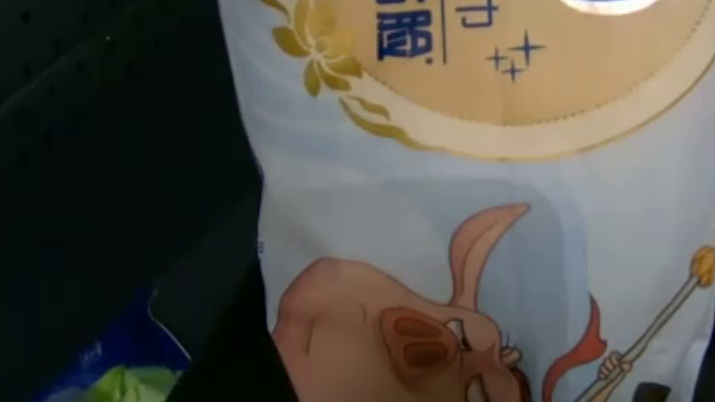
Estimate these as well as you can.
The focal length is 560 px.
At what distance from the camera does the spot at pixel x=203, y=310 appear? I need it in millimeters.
Approximately 352 mm

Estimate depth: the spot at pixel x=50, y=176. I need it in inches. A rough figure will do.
Approximately 16 in

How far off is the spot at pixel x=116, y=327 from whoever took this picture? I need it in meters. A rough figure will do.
Approximately 0.31 m

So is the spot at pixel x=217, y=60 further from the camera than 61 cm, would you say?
Nope

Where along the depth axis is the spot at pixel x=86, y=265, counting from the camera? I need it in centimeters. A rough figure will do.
Approximately 39 cm

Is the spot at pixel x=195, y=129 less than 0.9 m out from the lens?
Yep

